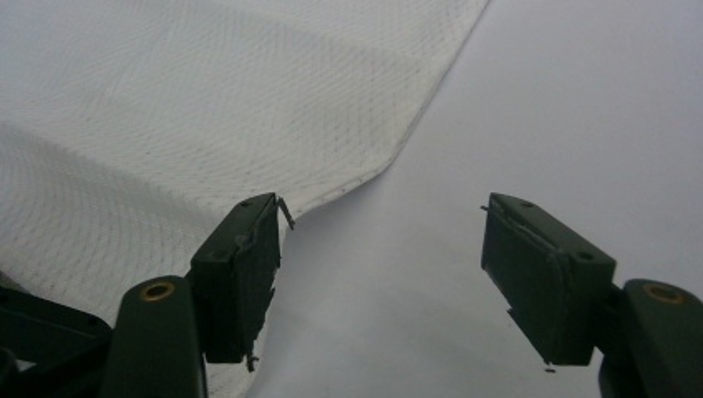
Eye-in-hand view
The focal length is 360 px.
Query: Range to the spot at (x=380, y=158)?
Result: From the viewpoint of this photo, the spot at (x=380, y=158) is 18.9 centimetres away.
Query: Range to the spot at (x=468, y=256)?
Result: From the viewpoint of this photo, the spot at (x=468, y=256) is 16.2 centimetres away.
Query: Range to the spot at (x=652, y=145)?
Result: From the viewpoint of this photo, the spot at (x=652, y=145) is 18.3 centimetres away.
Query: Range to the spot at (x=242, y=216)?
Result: From the viewpoint of this photo, the spot at (x=242, y=216) is 8.5 centimetres away.
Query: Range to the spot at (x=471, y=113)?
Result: From the viewpoint of this photo, the spot at (x=471, y=113) is 20.1 centimetres away.
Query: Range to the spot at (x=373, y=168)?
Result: From the viewpoint of this photo, the spot at (x=373, y=168) is 18.6 centimetres away.
